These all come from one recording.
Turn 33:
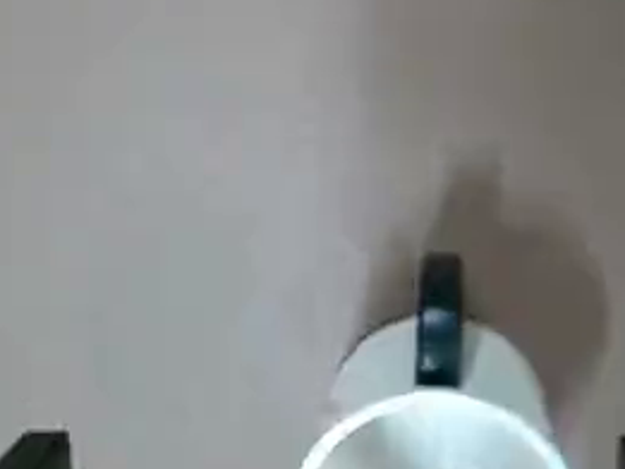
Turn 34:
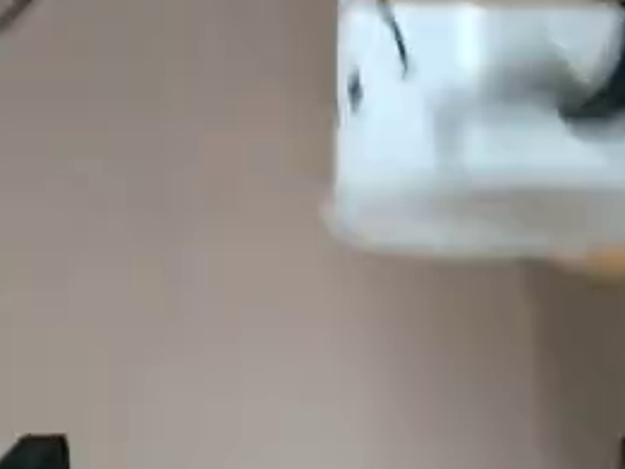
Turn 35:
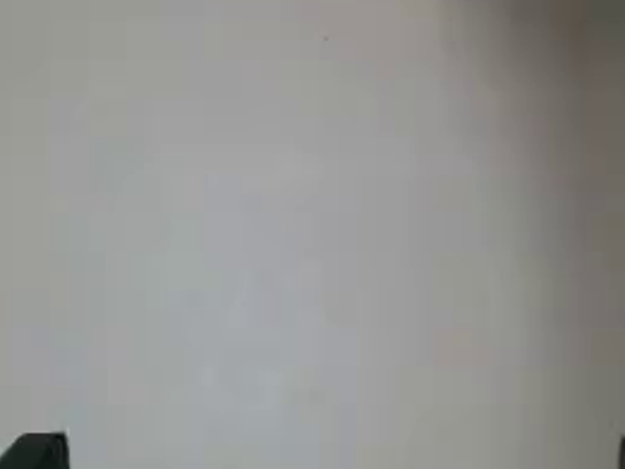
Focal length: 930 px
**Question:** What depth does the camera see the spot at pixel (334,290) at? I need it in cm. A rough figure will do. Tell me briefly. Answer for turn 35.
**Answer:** It's about 60 cm away.

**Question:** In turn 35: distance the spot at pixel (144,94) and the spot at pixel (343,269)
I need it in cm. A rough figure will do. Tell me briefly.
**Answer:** Approximately 17 cm.

